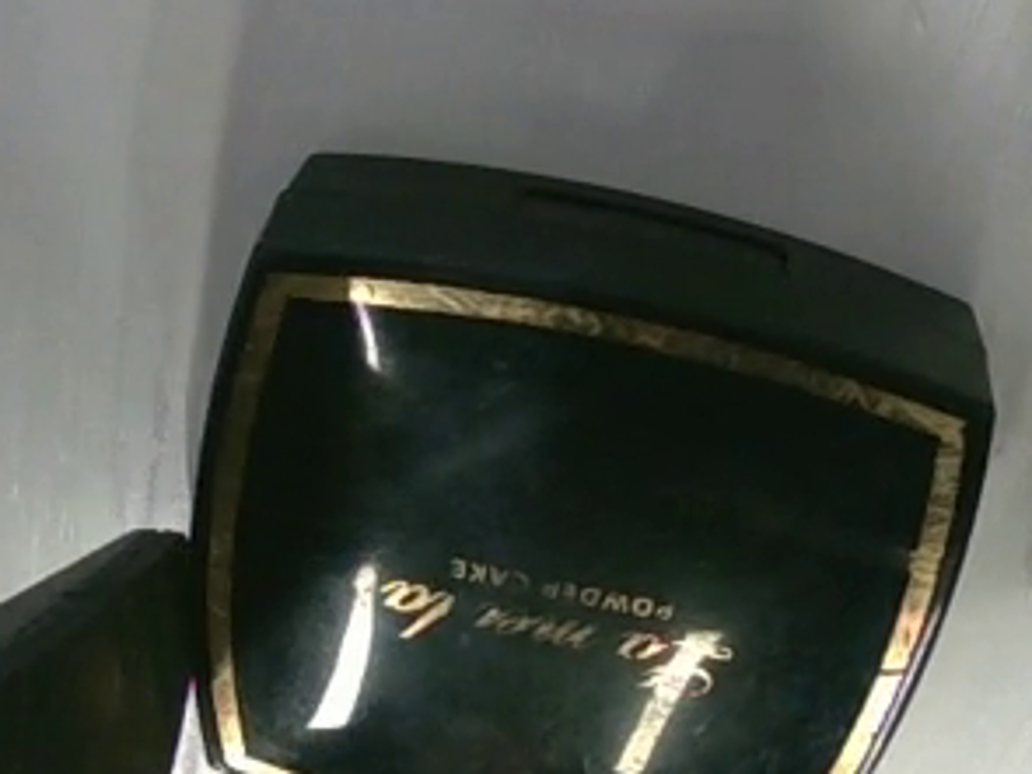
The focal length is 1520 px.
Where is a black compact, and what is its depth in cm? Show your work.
Location: (599, 418)
Endpoints: (209, 446), (945, 599)
Apparent span = sqrt((945 - 209)^2 + (599 - 446)^2) = 752 px
Actual span ≈ 6.5 cm
Depth = focal length * actual span / apparent span = 1520 * 6.5 / 752 = 13.1 cm
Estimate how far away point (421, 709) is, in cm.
14.3
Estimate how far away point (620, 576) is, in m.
0.13
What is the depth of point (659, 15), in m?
0.12
